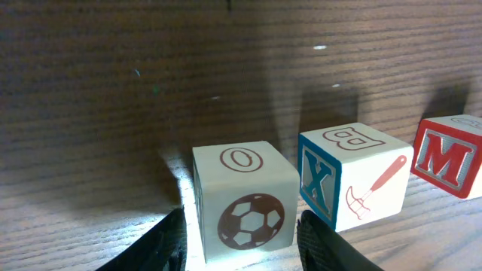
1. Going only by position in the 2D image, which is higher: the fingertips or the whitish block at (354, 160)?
The whitish block at (354, 160).
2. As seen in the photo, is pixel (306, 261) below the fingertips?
Yes.
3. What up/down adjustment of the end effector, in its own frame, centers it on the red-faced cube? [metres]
0.014 m up.
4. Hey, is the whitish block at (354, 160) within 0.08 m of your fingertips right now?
Yes.
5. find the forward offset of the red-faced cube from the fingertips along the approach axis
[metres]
0.025 m.
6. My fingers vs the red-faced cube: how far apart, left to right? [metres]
0.095 m to the right.
